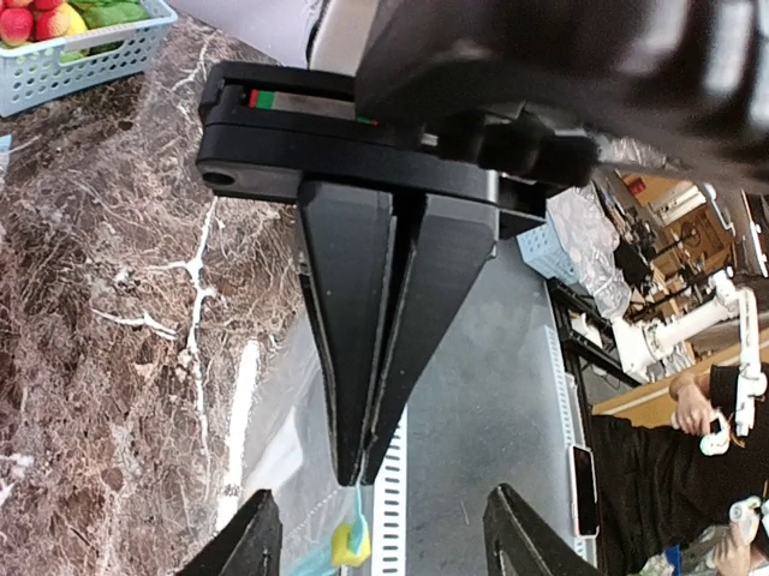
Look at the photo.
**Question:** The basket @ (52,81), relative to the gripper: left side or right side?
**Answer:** Left.

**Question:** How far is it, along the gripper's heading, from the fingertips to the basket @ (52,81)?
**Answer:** 0.266 m.

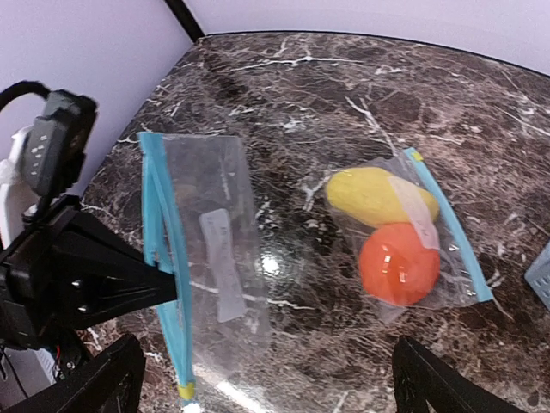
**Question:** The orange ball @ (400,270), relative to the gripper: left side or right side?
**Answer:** Right.

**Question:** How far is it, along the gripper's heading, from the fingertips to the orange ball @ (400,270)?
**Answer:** 0.114 m.

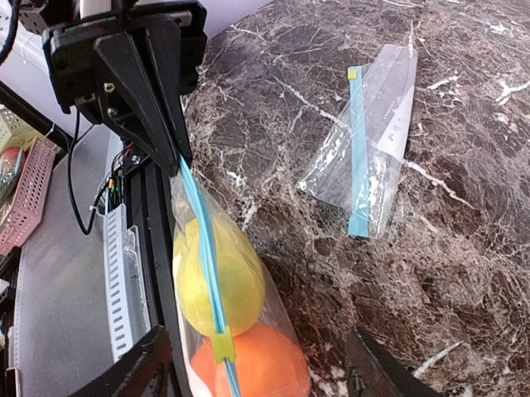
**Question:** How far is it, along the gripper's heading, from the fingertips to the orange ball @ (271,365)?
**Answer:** 0.012 m.

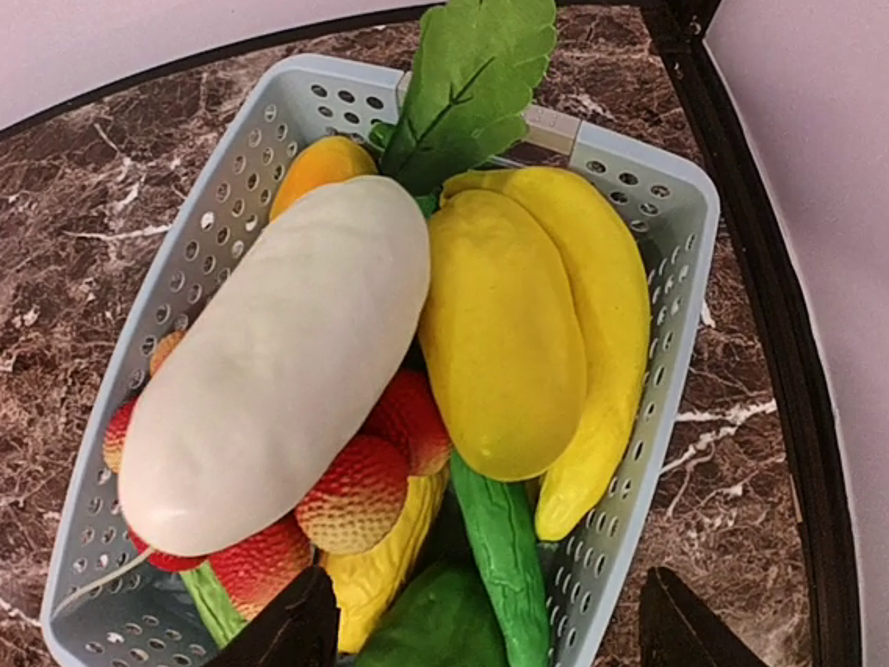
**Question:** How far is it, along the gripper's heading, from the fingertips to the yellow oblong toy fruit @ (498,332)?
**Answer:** 0.083 m.

